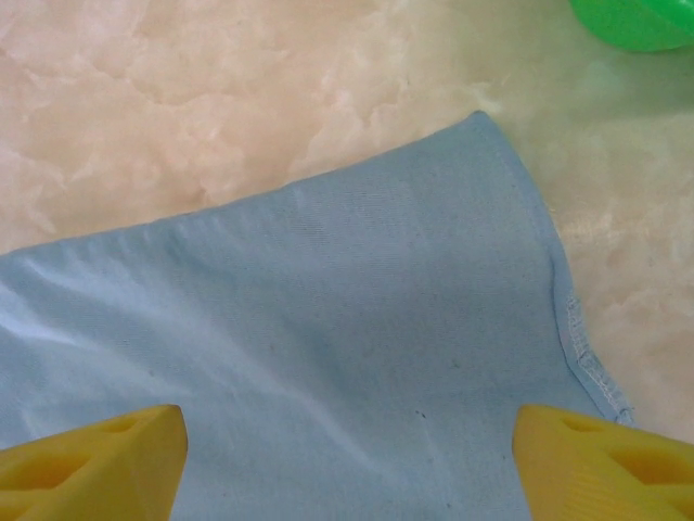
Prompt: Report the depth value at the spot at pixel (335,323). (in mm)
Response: 209 millimetres

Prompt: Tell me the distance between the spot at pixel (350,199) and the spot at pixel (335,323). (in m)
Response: 0.061 metres

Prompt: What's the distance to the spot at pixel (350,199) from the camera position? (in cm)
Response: 20.2 centimetres

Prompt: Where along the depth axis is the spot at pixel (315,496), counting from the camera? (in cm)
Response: 21.8 centimetres

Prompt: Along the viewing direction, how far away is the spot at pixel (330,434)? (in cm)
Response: 21.4 centimetres

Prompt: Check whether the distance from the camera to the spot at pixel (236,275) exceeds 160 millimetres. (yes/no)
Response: yes

